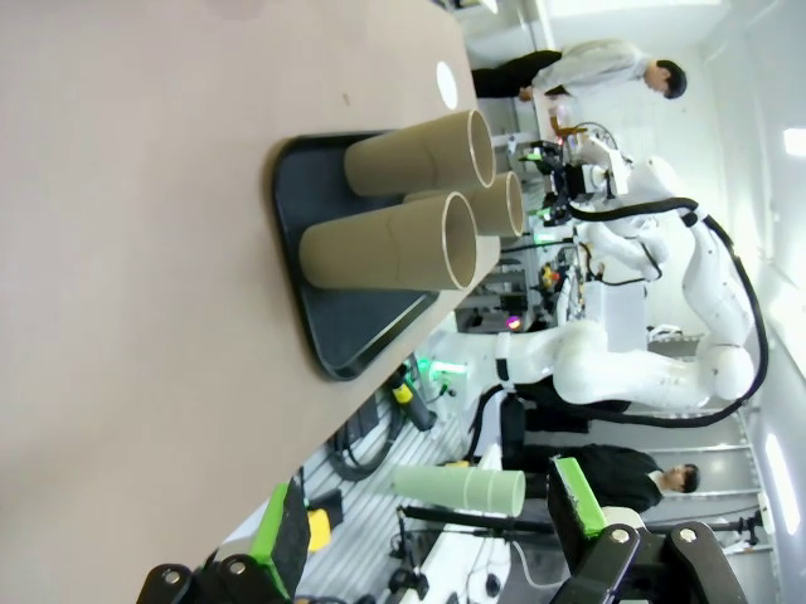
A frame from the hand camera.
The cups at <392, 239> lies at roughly 38.1 cm from the camera.
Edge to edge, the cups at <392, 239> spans 7.1 cm.
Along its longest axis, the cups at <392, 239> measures 17.0 cm.
